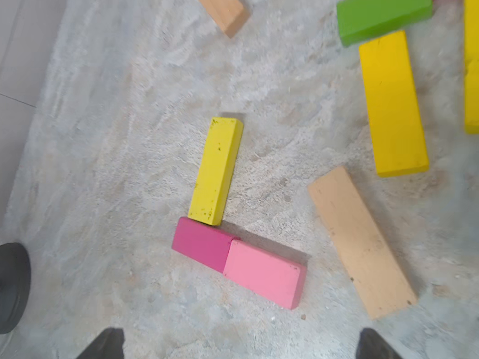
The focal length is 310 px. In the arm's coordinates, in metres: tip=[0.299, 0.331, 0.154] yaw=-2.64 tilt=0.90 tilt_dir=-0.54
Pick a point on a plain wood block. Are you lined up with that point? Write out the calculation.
Plain wood block: at (388, 295)
Going straight down, the gripper lands at: (349, 297)
Gap right in the image: about 0.027 m
Gap up in the image: about 0.005 m
Image right, in the arm's axes = (cos(yaw), sin(yaw)) = (cos(-2.64), sin(-2.64)) = (-0.877, -0.481)
Image up, in the arm's axes = (-sin(yaw), cos(yaw)) = (0.481, -0.877)
Move = gap right * image right + gap up * image up = 0.027 * (-0.877, -0.481) + 0.005 * (0.481, -0.877) = (-0.021, -0.017) m
Goal = tip + move = (0.299, 0.331) + (-0.021, -0.017) = (0.278, 0.314) m
Length of the move = sqrt((-0.021)^2 + (-0.017)^2) = 0.027 m
Lined up (within 0.02 m)? 0.027 >= 0.02, so no
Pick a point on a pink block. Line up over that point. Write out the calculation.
Pink block: at (263, 272)
Going straight down, the gripper lands at: (349, 297)
Gap right in the image: about -0.057 m
Gap up in the image: about 0.015 m
Image right, in the arm's axes = (cos(yaw), sin(yaw)) = (cos(-2.64), sin(-2.64)) = (-0.877, -0.481)
Image up, in the arm's axes = (-sin(yaw), cos(yaw)) = (0.481, -0.877)
Move = gap right * image right + gap up * image up = -0.057 * (-0.877, -0.481) + 0.015 * (0.481, -0.877) = (0.057, 0.014) m
Goal = tip + move = (0.299, 0.331) + (0.057, 0.014) = (0.356, 0.345) m
Length of the move = sqrt(0.057^2 + 0.014^2) = 0.059 m
Lined up to begin with (within 0.02 m)? 0.059 >= 0.02, so no
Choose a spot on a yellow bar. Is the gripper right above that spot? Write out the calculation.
Yellow bar: at (388, 78)
Going straight down, the gripper lands at: (349, 297)
Gap right in the image: about 0.043 m
Gap up in the image: about 0.134 m
Image right, in the arm's axes = (cos(yaw), sin(yaw)) = (cos(-2.64), sin(-2.64)) = (-0.877, -0.481)
Image up, in the arm's axes = (-sin(yaw), cos(yaw)) = (0.481, -0.877)
Move = gap right * image right + gap up * image up = 0.043 * (-0.877, -0.481) + 0.134 * (0.481, -0.877) = (0.027, -0.138) m
Goal = tip + move = (0.299, 0.331) + (0.027, -0.138) = (0.326, 0.193) m
Length of the move = sqrt(0.027^2 + (-0.138)^2) = 0.141 m
Lined up (within 0.02 m)? 0.141 >= 0.02, so no
